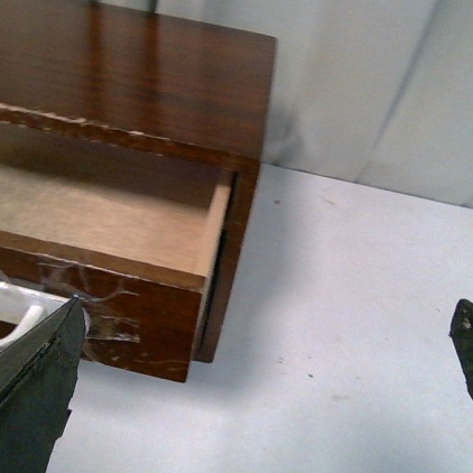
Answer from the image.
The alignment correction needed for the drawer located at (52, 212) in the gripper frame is 134 mm left and 95 mm down.
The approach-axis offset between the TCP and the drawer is 205 mm.
